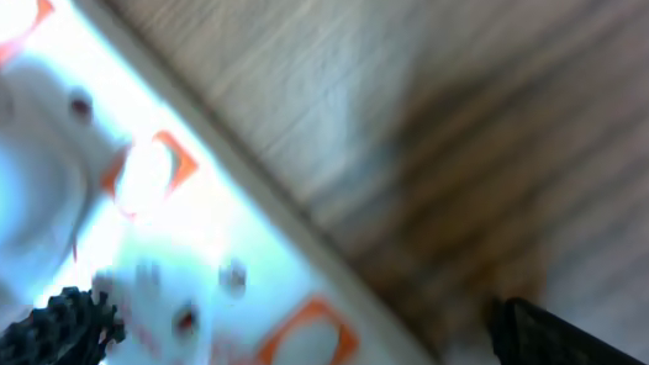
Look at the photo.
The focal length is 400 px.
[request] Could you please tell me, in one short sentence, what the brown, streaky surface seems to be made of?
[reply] It seems to be made of wood.
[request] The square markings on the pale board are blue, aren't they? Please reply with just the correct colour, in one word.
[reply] Orange.
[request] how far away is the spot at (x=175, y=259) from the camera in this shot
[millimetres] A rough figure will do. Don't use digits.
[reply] Ninety-three millimetres
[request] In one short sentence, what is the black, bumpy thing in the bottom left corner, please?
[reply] It appears to be the tip of one of the gripper's fingers.
